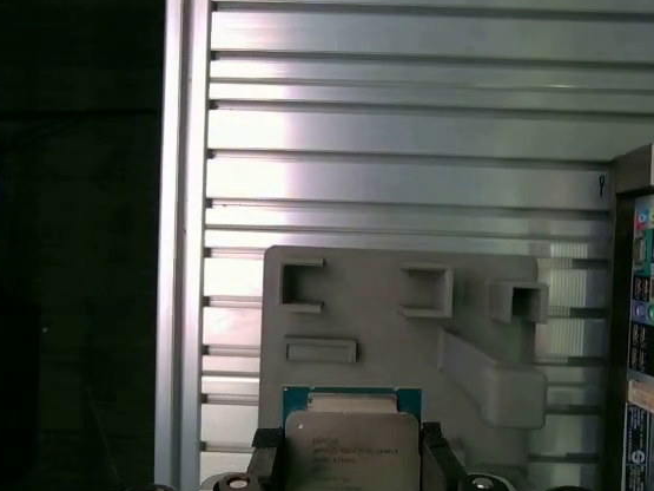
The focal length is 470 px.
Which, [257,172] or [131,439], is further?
[131,439]

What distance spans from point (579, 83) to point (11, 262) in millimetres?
1353

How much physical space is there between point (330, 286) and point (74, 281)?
1083 millimetres

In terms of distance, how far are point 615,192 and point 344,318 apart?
23.1cm

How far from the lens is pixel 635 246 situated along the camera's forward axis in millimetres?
353

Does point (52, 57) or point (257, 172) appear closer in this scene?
point (257, 172)

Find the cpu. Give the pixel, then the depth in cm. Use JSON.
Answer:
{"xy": [350, 477], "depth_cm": 14.5}

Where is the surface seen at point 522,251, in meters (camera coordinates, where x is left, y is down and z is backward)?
(-0.158, 0.005, -0.379)

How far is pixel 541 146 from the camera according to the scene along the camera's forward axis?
1.248 feet

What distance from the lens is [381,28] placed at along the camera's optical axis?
1.256 feet

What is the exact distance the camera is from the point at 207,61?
0.385m

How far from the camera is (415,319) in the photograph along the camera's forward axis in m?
0.372

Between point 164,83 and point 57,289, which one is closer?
point 164,83

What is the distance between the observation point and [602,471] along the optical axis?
36.7cm

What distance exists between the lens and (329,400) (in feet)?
0.510

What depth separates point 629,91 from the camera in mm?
381

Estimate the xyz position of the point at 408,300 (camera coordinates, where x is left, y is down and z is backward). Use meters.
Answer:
(-0.065, 0.044, -0.372)

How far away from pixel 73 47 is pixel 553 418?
135.6 cm
